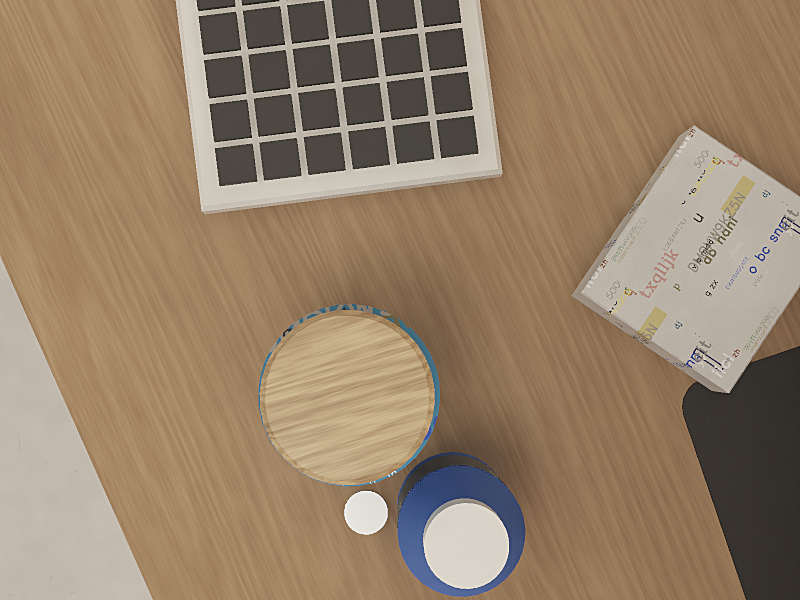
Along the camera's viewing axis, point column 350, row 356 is 387 millimeters out.
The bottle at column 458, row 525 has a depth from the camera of 417 millimeters.
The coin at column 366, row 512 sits 512 millimeters from the camera.
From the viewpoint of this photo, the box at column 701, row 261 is 490 millimeters away.
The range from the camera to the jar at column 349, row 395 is 386 millimeters.
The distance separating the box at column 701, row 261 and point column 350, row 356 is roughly 178 millimeters.
